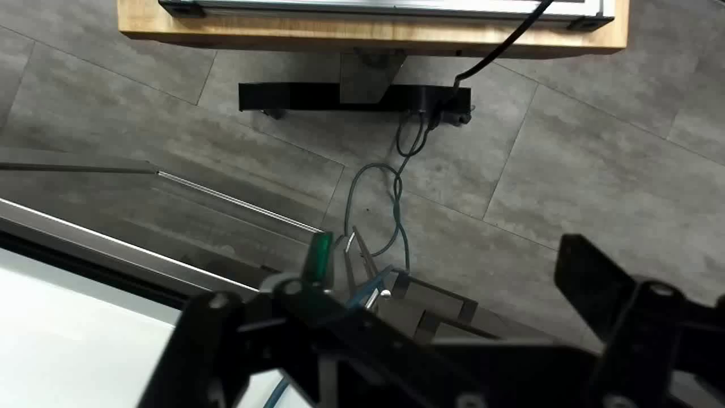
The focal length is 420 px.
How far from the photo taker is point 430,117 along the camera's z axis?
1.194 metres

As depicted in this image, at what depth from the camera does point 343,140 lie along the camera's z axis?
1219 millimetres

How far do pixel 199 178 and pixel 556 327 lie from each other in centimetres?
117.7

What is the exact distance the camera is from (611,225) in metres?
1.290

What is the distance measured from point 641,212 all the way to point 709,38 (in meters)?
0.560

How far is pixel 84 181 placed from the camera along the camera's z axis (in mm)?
1047

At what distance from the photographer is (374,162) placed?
122.9 centimetres

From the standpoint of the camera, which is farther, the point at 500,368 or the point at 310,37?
the point at 310,37

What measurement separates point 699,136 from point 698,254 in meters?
0.371

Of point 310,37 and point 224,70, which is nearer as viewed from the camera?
point 310,37

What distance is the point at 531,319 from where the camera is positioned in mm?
1300

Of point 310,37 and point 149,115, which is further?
point 149,115

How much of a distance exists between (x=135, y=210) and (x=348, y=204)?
590mm

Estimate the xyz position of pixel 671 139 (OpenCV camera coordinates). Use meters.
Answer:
(0.944, -0.204, 1.282)

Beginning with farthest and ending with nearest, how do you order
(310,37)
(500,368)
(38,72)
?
(38,72)
(310,37)
(500,368)

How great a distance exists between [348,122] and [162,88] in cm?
52.9

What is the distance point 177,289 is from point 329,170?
84.6cm

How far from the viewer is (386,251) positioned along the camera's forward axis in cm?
126.0

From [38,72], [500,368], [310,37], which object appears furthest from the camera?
[38,72]

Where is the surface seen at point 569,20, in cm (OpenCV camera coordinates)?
(23.1, -21.0, 47.0)

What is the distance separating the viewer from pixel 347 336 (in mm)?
88

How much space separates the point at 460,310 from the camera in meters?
1.240

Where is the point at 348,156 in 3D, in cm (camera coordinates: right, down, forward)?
(-5.0, -14.5, 122.3)
